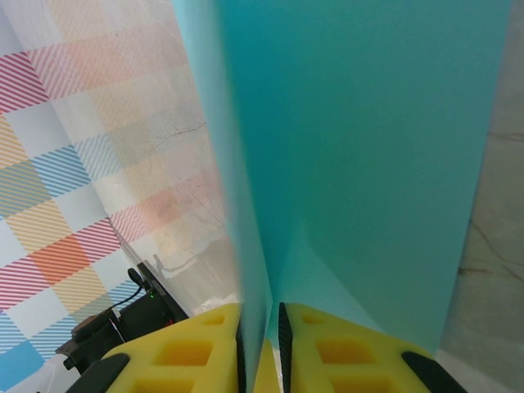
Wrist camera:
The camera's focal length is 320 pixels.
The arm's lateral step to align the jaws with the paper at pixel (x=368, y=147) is 23 millimeters to the right.
